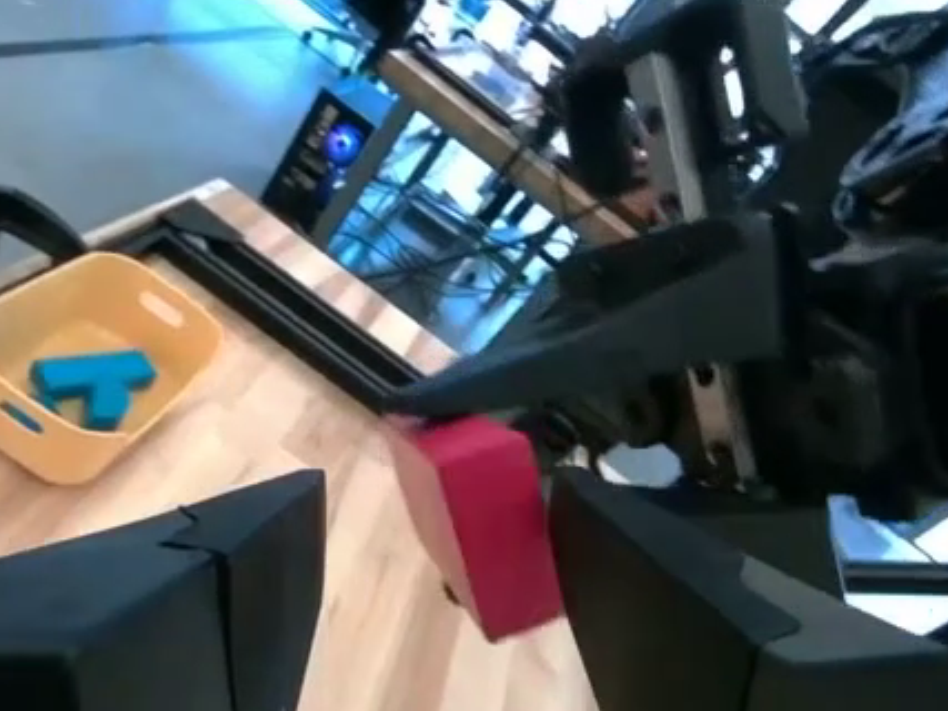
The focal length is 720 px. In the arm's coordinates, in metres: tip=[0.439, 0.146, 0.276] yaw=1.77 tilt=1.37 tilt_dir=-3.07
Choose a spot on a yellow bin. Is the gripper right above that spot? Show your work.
Yellow bin: at (45, 441)
Where the gripper would land: (435, 504)
Offset right in the picture ≈ -0.072 m
Offset up in the picture ≈ 0.214 m
Picture right, in the arm's axes = (cos(yaw), sin(yaw)) = (cos(1.77), sin(1.77)) = (-0.198, 0.980)
Picture up, in the arm's axes = (-sin(yaw), cos(yaw)) = (-0.980, -0.198)
Move = offset right × picture right + offset up × picture up = -0.072 × (-0.198, 0.980) + 0.214 × (-0.980, -0.198) = (-0.195, -0.113) m
Goal = tip + move = (0.439, 0.146) + (-0.195, -0.113) = (0.244, 0.033) m
Length of the move = √((-0.195)² + (-0.113)²) = 0.225 m
Lined up (within 0.02 m)? 0.225 ≥ 0.02, so no
